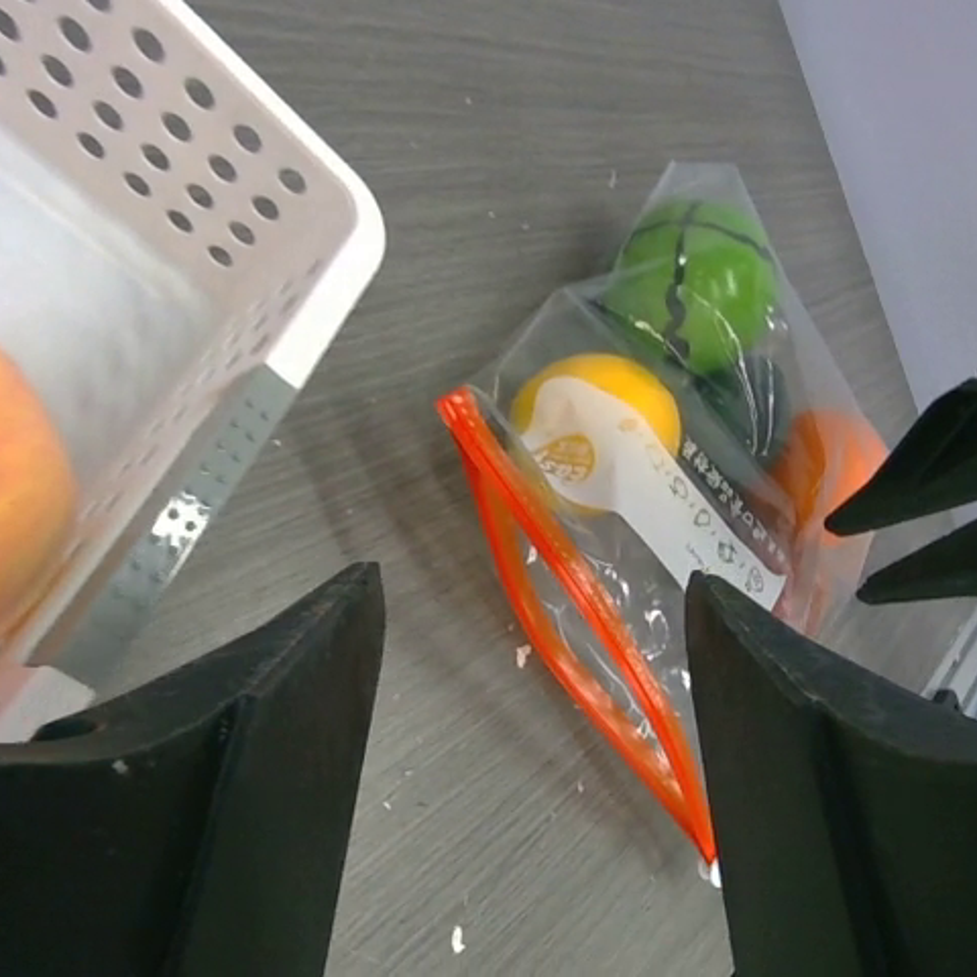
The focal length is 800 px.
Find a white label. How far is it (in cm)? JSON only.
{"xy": [605, 458], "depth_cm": 28.9}
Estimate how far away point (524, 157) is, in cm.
39.9
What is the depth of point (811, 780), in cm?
7.8
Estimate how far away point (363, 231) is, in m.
0.214
